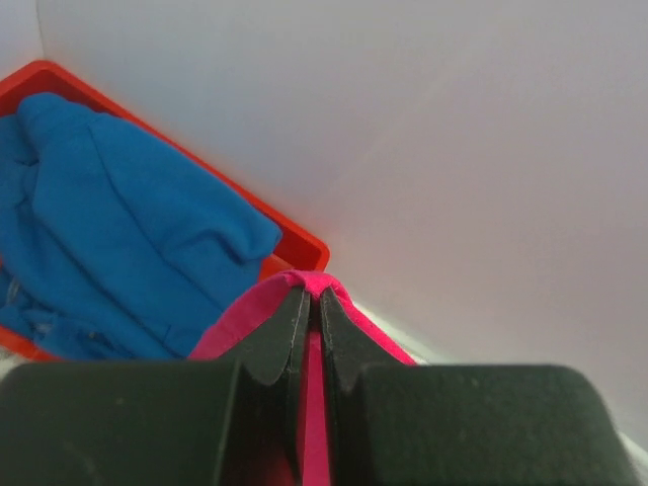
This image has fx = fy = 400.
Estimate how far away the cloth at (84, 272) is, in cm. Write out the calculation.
Physical span ≈ 26.2 cm
Endpoints: (41, 347), (161, 142)
Span in pixels = √((161 − 41)² + (347 − 142)²) = 238 px
Distance from the camera = focal length × physical span ÷ span in pixels = 400 × 26.2 ÷ 238 = 44.0 cm
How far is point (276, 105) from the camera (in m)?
0.42
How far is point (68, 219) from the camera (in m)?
0.41
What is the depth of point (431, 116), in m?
0.36
